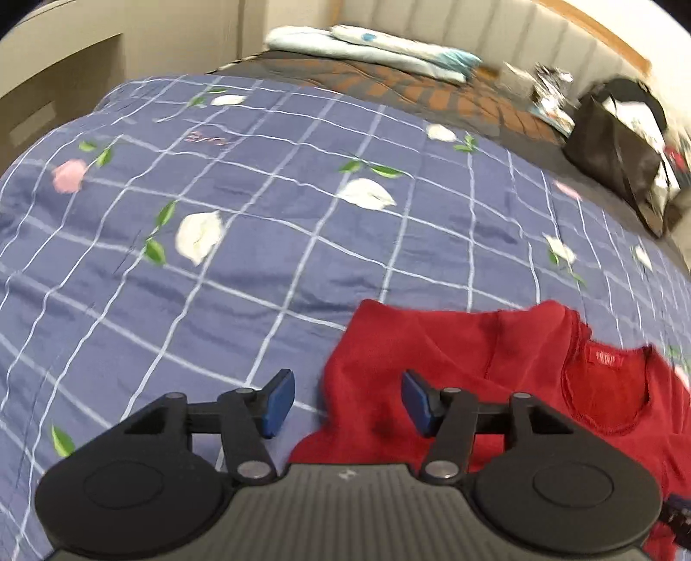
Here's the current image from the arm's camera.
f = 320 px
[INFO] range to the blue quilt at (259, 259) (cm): 25
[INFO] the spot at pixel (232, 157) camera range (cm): 31
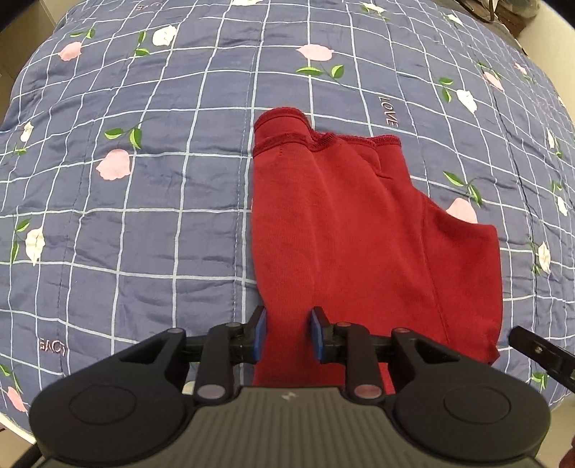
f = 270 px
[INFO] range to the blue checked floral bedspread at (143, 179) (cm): 26
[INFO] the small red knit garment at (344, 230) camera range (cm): 22
